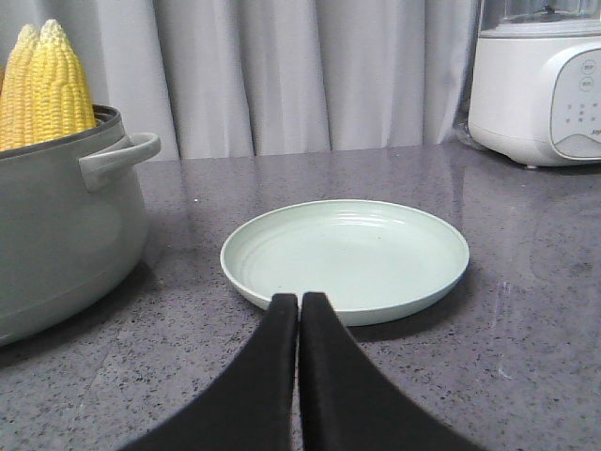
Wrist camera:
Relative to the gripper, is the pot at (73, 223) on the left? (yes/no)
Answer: Yes
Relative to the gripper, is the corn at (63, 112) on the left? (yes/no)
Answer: Yes
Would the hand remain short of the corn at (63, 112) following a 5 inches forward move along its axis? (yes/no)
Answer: Yes
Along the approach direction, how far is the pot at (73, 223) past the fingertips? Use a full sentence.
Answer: Looking down the gripper's axis, the fingertips are behind the pot at (73, 223) by 191 millimeters.
